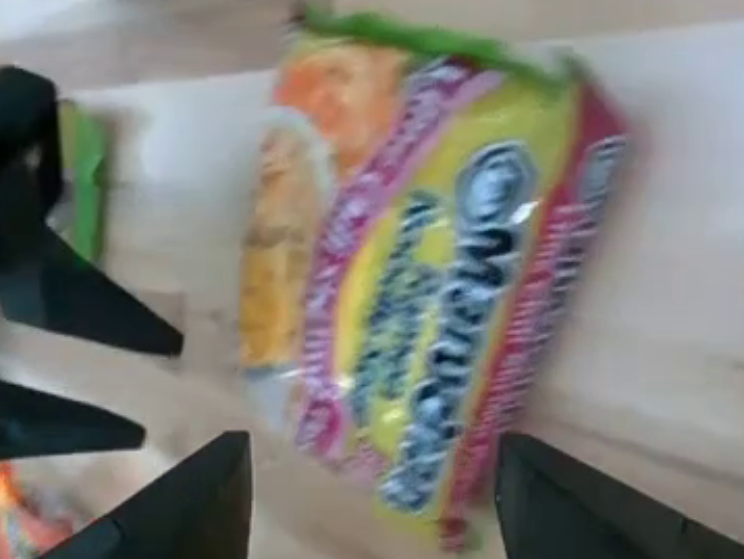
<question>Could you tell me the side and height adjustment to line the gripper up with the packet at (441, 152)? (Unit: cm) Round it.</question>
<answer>2 cm to the right, then 4 cm up</answer>
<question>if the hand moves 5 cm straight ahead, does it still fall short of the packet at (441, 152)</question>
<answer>yes</answer>
